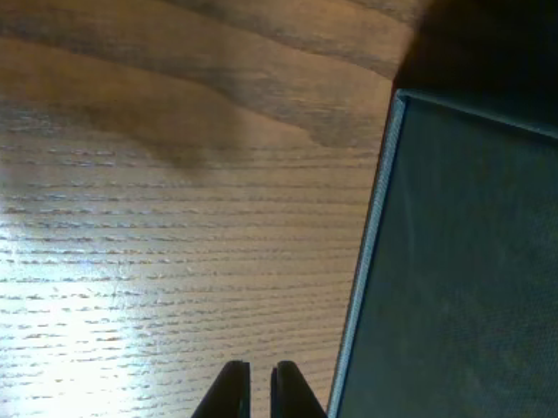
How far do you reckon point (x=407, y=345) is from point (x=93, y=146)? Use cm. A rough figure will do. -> I'd say 11 centimeters.
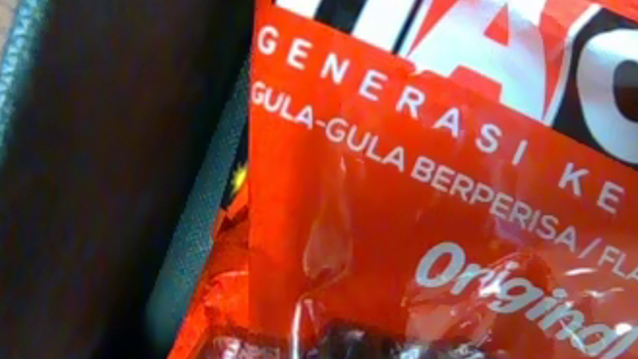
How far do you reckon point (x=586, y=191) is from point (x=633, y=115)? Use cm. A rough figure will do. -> I'd say 1 centimeter.
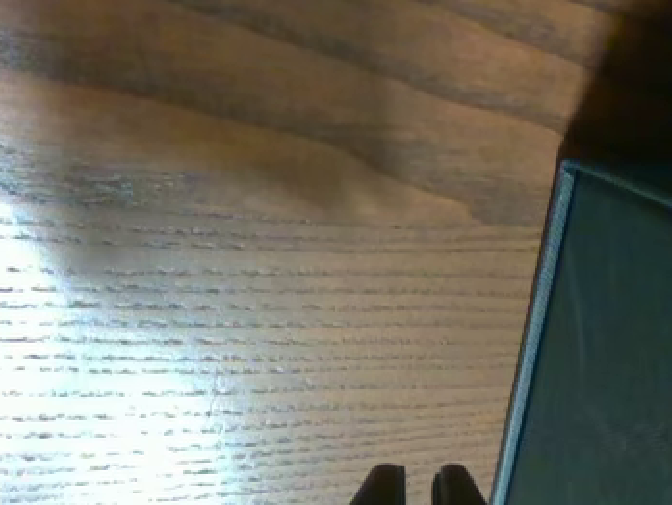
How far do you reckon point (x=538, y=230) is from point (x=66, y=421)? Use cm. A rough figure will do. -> I'd say 10 centimeters.
